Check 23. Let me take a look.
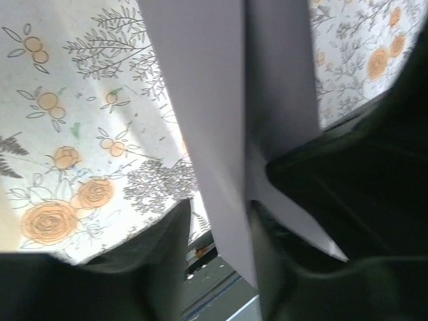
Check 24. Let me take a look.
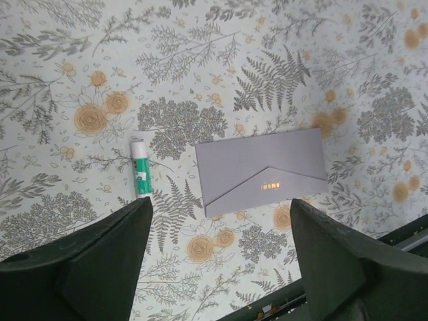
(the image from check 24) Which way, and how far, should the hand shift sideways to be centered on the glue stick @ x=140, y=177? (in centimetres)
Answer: left 10.9
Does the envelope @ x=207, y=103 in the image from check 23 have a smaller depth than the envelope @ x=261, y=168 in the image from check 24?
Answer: Yes
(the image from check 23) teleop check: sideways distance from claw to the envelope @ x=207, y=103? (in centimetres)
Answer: left 0.6
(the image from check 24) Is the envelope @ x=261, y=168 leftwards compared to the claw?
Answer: No
